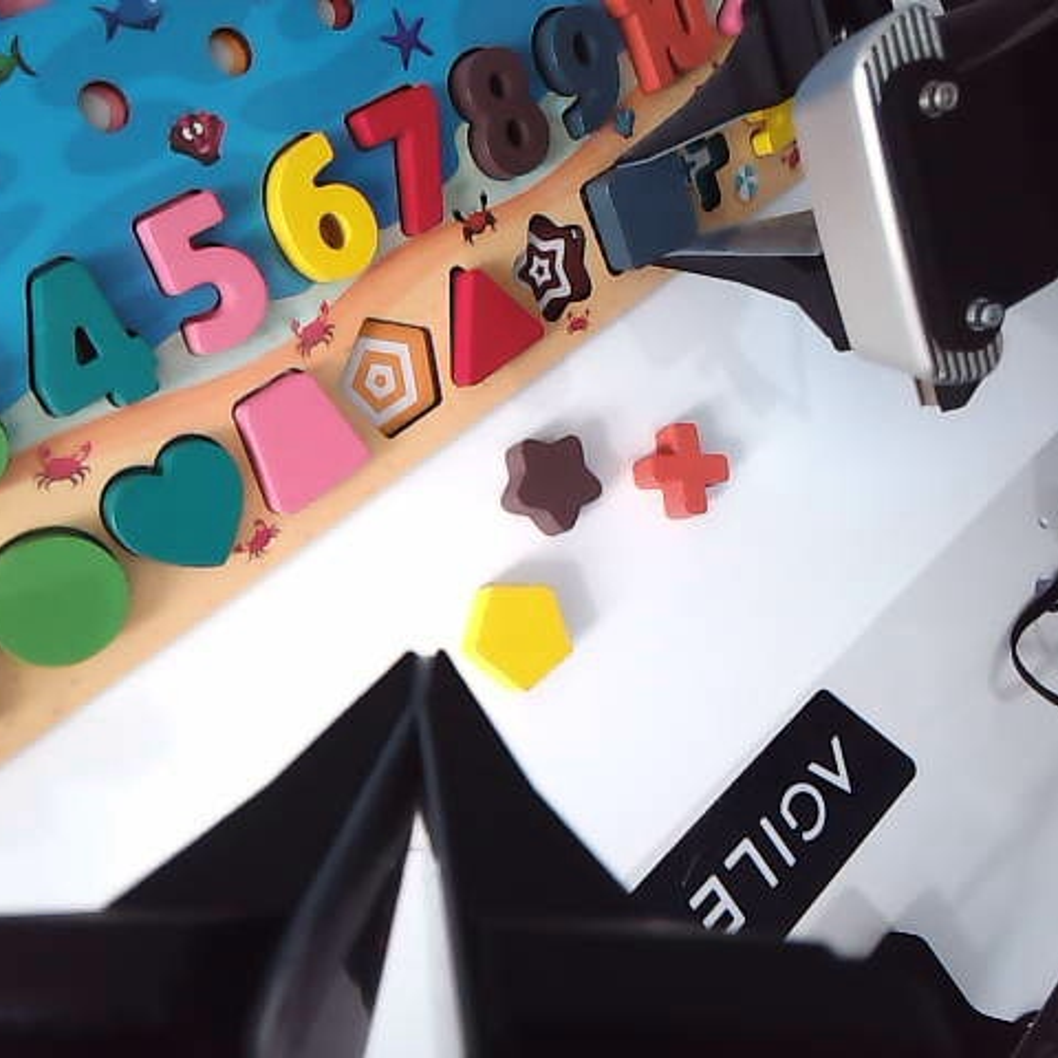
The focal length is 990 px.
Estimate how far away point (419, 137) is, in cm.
29.8
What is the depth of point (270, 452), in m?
0.282
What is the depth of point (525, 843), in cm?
9.0
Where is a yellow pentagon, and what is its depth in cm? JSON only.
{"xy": [514, 638], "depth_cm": 31.7}
